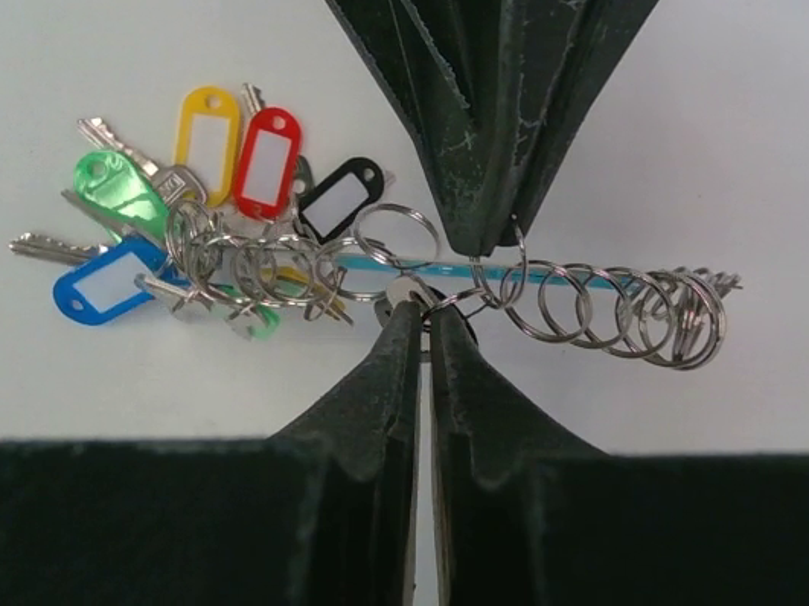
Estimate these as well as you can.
**Question:** Tell me how much farther the gripper must advance to line up with the yellow tag at 209,111. A rough figure will do.
**Answer:** 12cm

**Question:** Right or left: which way to slide the gripper toward the yellow tag at 209,111?
**Answer:** left

